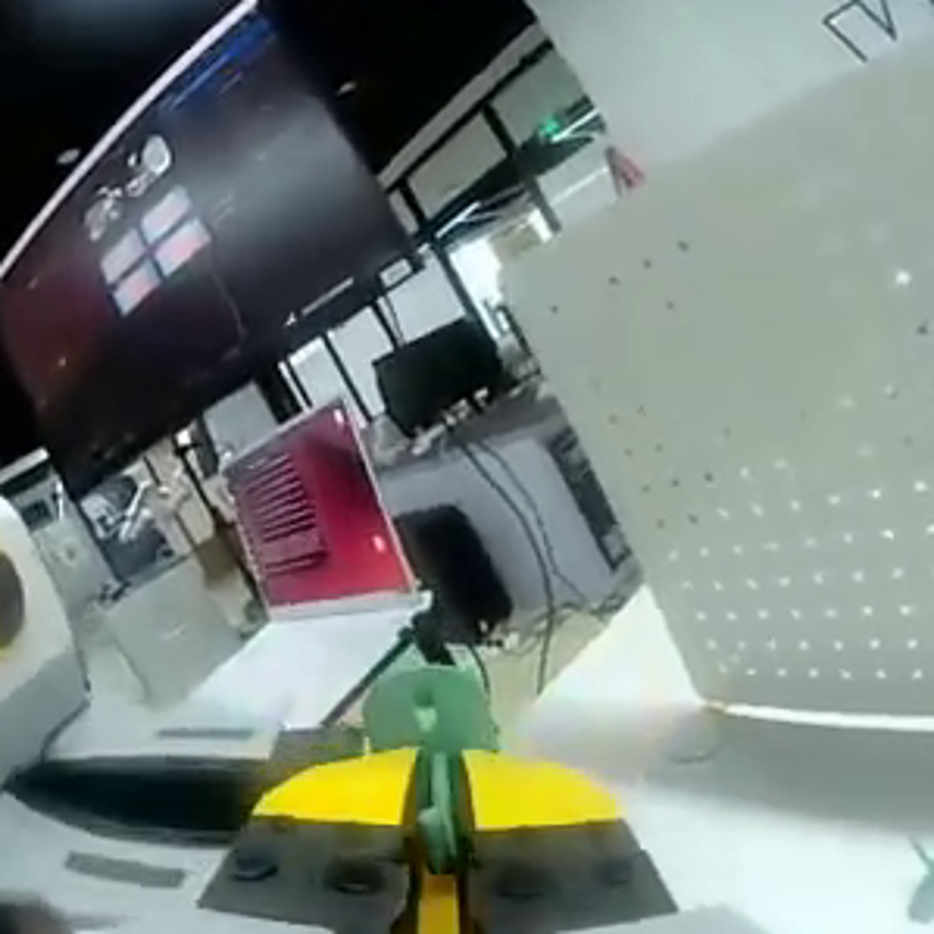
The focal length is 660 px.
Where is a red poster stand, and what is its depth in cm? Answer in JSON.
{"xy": [317, 523], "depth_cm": 80.1}
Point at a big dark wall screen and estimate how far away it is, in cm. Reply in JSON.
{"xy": [179, 276], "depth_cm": 67.2}
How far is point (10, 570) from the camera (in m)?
0.127
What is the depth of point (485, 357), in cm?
331.8
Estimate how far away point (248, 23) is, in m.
0.563
